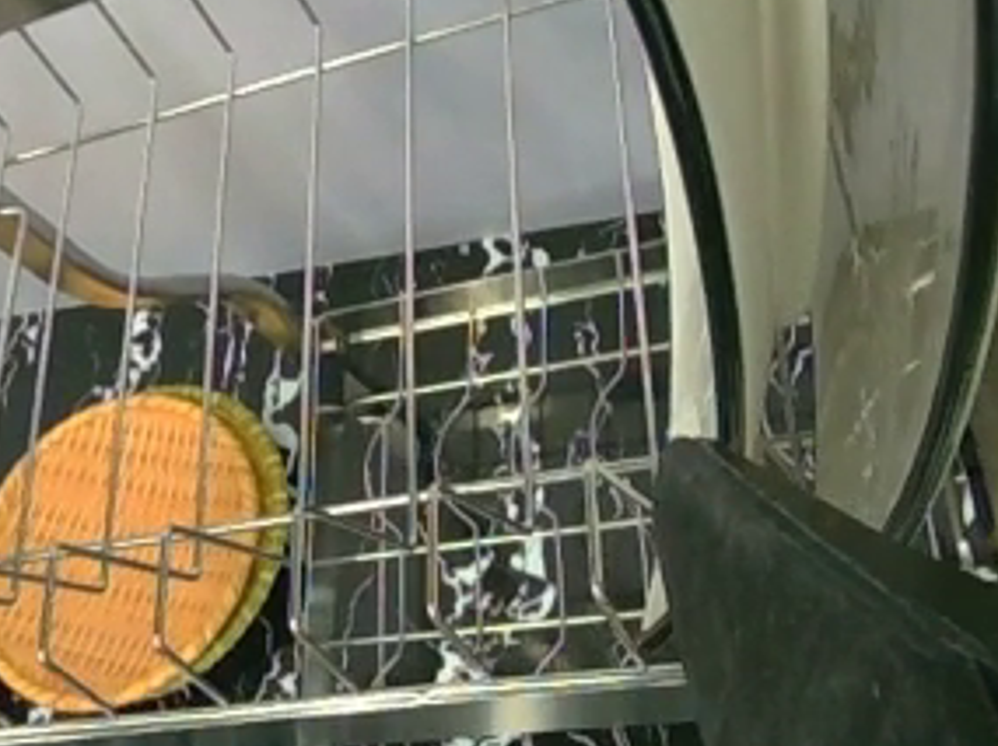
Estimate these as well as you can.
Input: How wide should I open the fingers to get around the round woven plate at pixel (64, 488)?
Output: 19.0 cm
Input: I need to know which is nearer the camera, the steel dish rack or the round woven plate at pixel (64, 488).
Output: The steel dish rack
